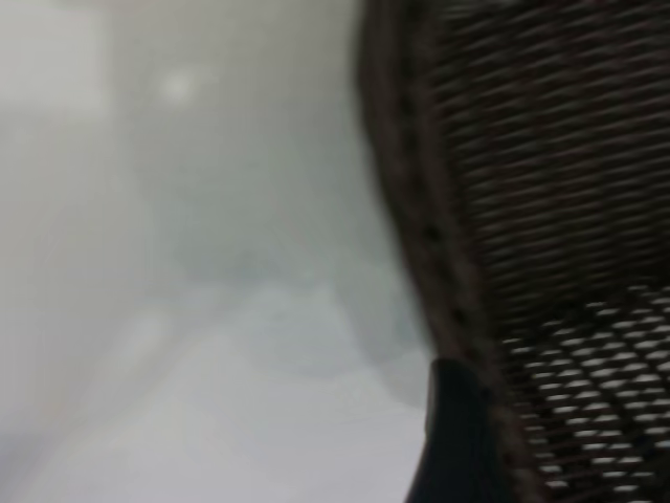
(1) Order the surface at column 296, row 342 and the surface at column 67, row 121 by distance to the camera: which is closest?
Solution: the surface at column 67, row 121
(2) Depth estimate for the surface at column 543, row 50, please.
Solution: 9.5 inches
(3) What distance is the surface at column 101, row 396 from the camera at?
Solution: 9.9 inches
